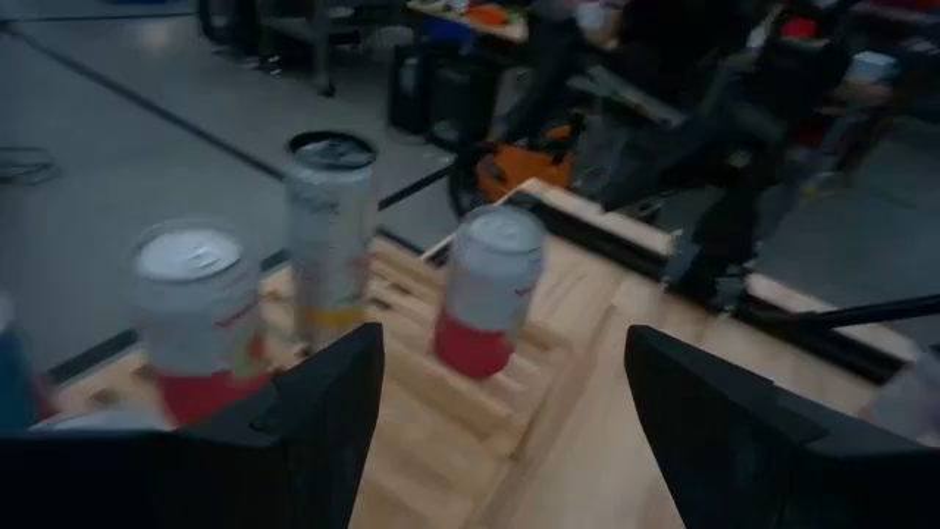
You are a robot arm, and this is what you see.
With the blue can near (24, 391) as reference, camera depth of the Spindrift can near (501, 234): farther.
Direction to move the gripper sideways, away from the silver-topped can near (197, 276): right.
The vertical direction in the picture that takes the blue can near (24, 391) to the Spindrift can near (501, 234) is up.
In the camera's frame, moving the silver-topped can near (197, 276) to where the Spindrift can near (501, 234) is takes 15.5 cm to the right, 2.7 cm up and 7.9 cm forward.
Horizontally in the image, the blue can near (24, 391) is, relative to the silver-topped can near (197, 276), to the left.
